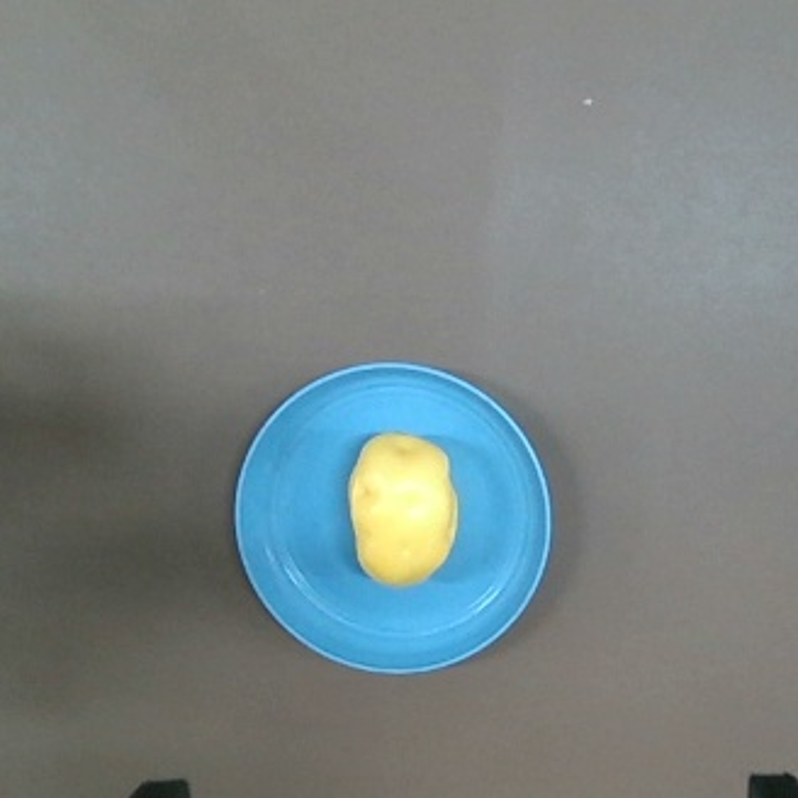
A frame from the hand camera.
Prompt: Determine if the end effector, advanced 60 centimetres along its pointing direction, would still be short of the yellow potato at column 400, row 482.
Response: Nope

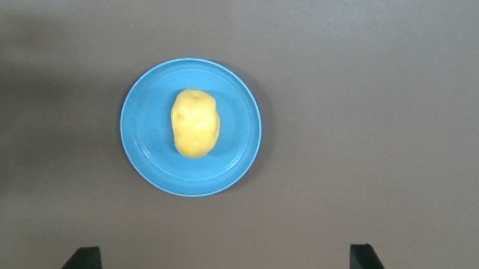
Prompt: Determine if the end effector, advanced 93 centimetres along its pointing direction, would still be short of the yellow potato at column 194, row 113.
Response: Nope

